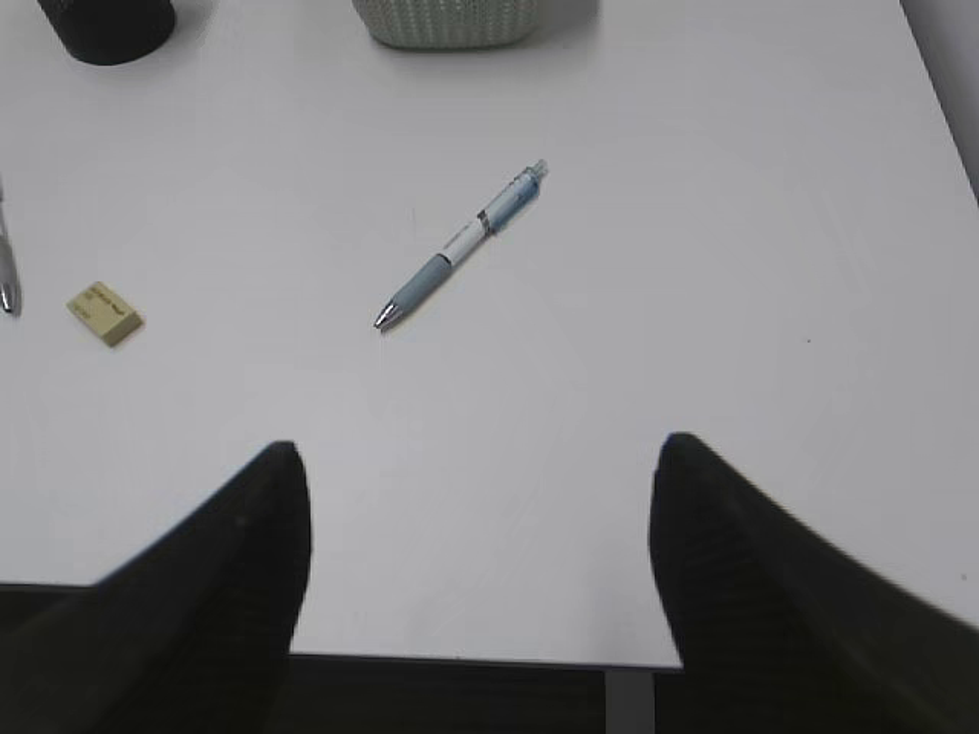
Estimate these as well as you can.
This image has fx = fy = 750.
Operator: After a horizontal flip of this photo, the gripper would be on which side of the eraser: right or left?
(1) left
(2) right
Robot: (1)
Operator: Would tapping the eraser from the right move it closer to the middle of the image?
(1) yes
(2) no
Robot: (2)
